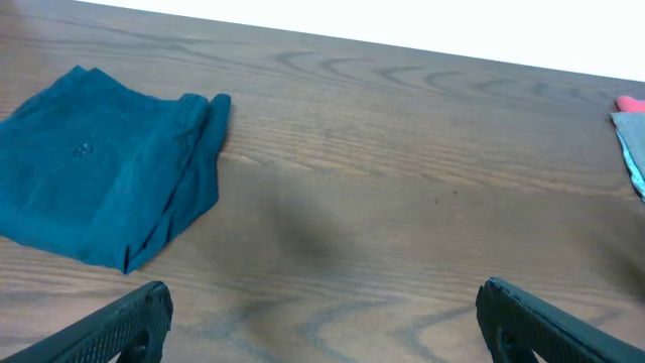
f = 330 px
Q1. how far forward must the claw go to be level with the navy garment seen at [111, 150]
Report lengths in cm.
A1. Something like 31.7 cm.

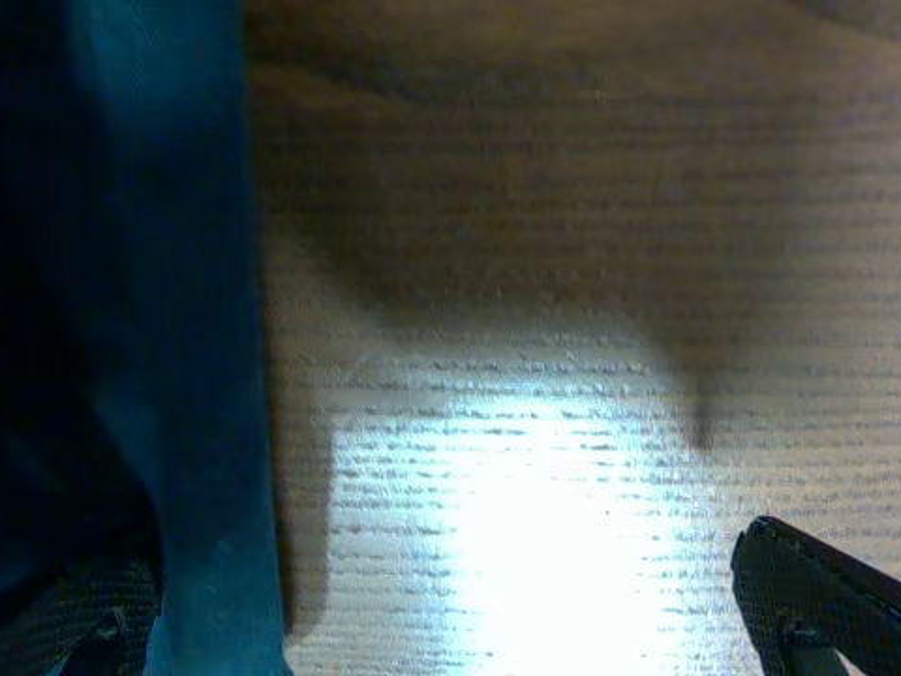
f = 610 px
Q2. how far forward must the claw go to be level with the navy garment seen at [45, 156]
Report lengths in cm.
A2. Something like 2.6 cm.

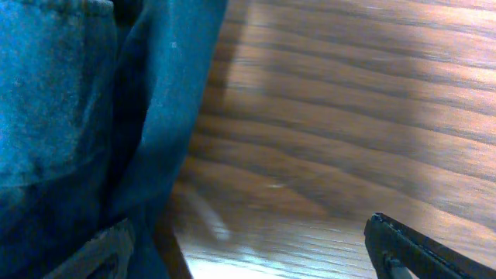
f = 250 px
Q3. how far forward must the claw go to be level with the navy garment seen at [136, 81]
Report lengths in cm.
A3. Something like 3.9 cm.

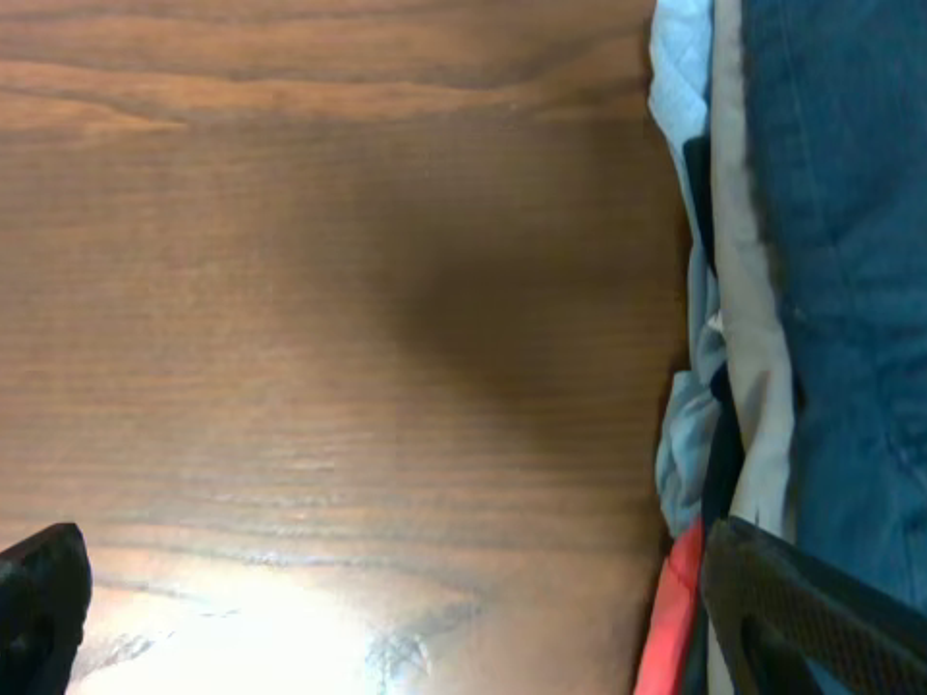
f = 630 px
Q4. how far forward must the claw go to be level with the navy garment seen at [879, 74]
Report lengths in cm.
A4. Something like 15.2 cm.

